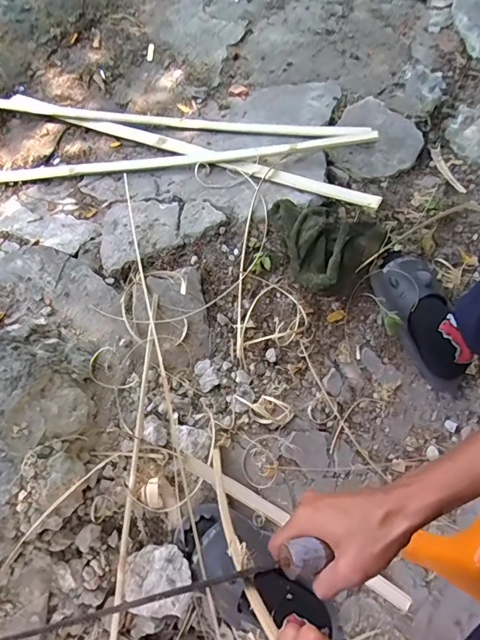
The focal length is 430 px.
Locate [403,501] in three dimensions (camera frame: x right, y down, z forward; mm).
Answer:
(147, 163, 390)

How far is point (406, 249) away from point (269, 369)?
397mm

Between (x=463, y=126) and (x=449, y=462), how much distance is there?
3.052 ft

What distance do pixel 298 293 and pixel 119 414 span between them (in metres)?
0.41

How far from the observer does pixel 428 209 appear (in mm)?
958

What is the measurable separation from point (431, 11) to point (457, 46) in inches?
7.33

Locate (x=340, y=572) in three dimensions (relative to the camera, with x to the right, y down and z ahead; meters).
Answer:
(0.088, 0.219, 0.377)

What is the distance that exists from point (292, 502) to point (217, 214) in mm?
569

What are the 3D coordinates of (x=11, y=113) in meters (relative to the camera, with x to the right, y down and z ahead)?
(-0.591, -0.534, 1.121)

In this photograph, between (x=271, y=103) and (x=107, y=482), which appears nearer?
(x=107, y=482)

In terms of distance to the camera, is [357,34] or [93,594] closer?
[93,594]

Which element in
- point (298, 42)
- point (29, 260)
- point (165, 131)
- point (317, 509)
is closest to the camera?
point (317, 509)

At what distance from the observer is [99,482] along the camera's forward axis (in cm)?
74.6

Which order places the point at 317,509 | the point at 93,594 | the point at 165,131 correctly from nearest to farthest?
the point at 317,509, the point at 93,594, the point at 165,131

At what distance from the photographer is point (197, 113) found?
112.5cm

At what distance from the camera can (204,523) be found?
71.0cm

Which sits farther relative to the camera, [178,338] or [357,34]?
[357,34]

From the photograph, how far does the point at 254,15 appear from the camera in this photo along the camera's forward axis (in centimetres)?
130.5

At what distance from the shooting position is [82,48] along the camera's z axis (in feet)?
4.03

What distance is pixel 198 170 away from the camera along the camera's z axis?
37.85 inches

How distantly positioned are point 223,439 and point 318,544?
38.2 centimetres

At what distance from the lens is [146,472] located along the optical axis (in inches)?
29.55

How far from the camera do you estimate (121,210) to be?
0.92 m
